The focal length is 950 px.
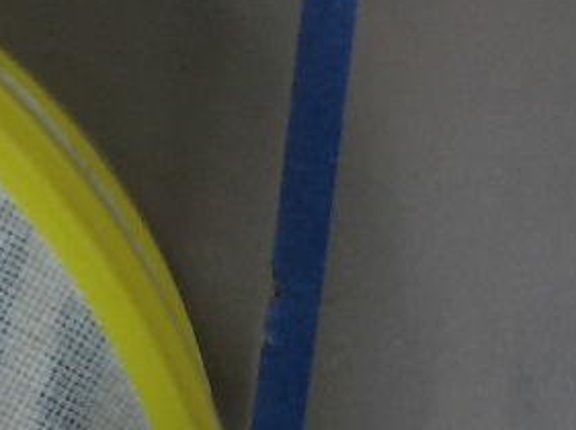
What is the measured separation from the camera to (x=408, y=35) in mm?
173

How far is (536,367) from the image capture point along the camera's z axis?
0.19m

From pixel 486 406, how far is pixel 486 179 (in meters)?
0.04

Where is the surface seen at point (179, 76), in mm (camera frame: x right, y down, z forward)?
(-19, -24, 166)

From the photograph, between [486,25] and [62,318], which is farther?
[486,25]

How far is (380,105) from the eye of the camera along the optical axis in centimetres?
17.4

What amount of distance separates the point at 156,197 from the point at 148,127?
1.3cm

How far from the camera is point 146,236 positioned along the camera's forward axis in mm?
162

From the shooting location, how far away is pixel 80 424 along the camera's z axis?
147 millimetres

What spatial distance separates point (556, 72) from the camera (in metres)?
0.18

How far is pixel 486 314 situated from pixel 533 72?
0.04 metres

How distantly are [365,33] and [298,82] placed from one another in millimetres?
15

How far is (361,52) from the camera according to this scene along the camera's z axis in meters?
0.17

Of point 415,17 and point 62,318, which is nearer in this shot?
point 62,318

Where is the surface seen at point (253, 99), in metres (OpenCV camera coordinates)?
(-0.006, -0.020, 0.169)

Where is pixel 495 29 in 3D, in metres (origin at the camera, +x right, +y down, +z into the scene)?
(0.036, -0.033, 0.176)

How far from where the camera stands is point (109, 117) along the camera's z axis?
0.543 ft

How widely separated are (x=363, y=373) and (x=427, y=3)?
2.69 inches

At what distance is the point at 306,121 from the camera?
172 mm
